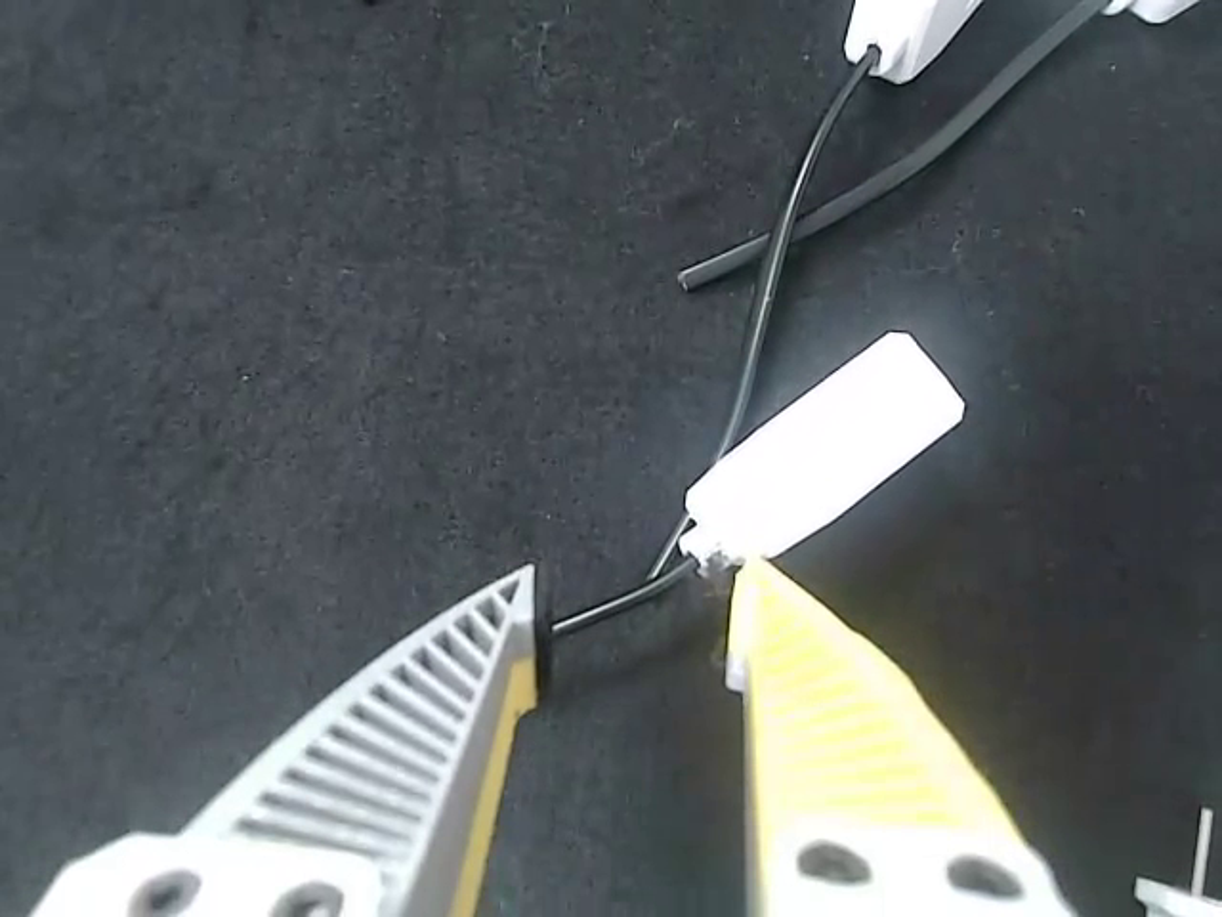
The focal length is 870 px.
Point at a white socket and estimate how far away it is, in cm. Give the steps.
Location: (825, 465)
Endpoints: (687, 555), (938, 367)
Apparent span = √((938 − 687)² + (555 − 367)²) = 314 px
Physical span ≈ 5.7 cm
Depth = focal length × physical span ÷ apparent span = 870 × 5.7 ÷ 314 = 15.8 cm
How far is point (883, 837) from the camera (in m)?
0.075
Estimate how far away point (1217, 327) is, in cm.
18.8
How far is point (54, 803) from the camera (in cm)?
17.0
